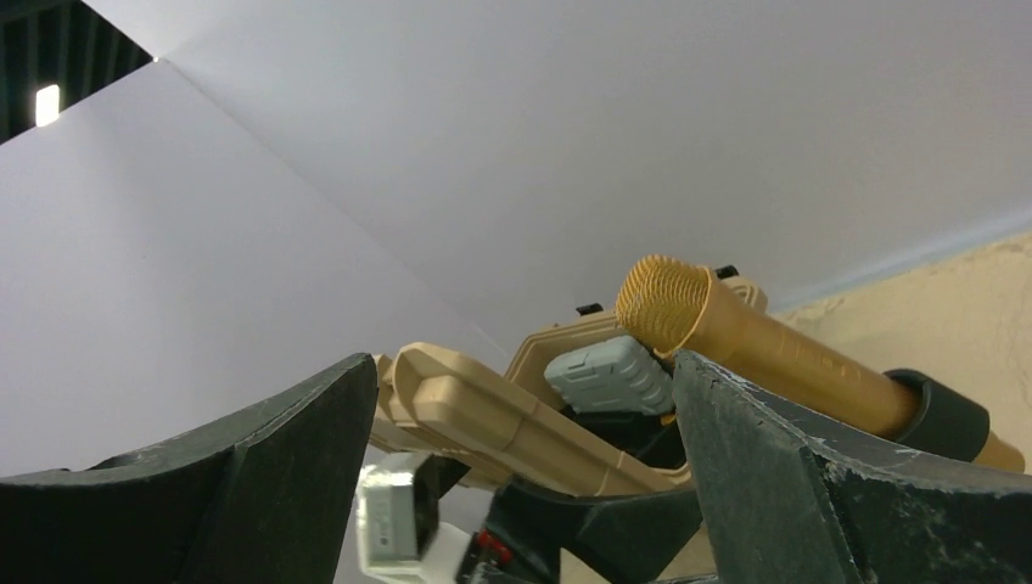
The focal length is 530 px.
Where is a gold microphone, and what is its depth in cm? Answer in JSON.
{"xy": [682, 310], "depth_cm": 24.0}
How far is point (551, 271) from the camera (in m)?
0.890
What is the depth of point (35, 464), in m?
0.627
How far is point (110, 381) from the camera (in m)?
0.696
